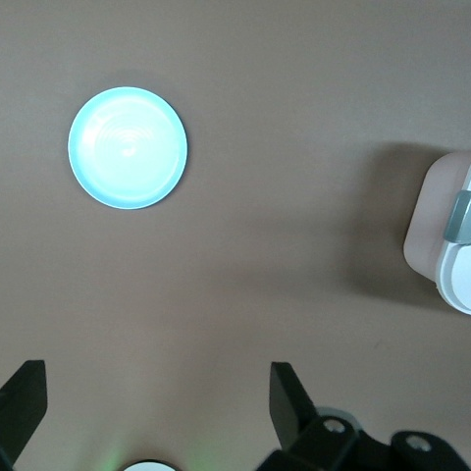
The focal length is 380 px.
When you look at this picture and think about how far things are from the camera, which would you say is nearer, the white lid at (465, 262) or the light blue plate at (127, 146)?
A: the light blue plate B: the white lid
B: the white lid
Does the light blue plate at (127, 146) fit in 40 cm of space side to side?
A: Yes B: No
A: Yes
